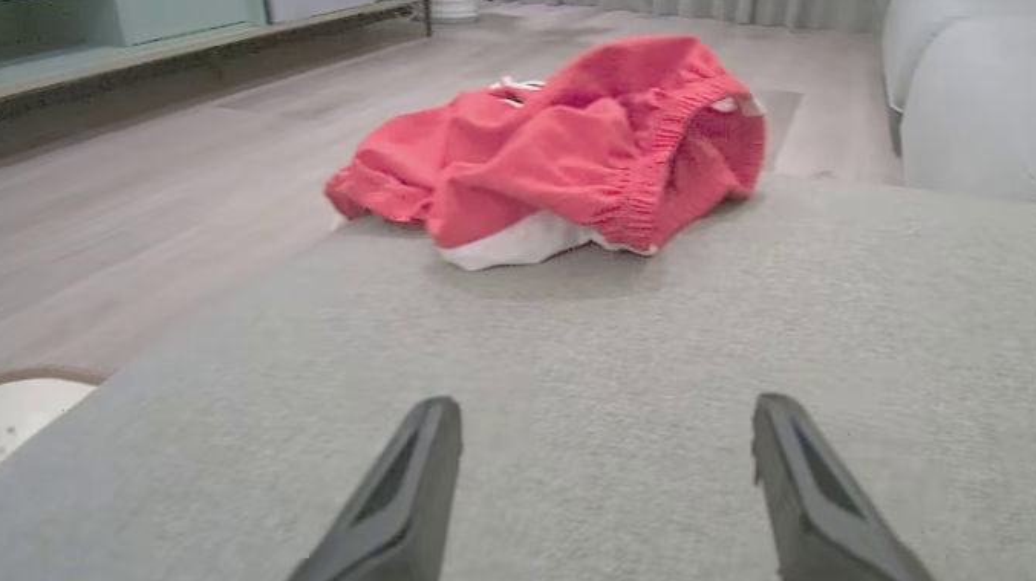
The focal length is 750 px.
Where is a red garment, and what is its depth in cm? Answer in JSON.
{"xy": [606, 147], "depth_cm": 35.1}
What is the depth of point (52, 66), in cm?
157.1
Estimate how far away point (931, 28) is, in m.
1.638
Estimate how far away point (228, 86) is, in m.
2.133
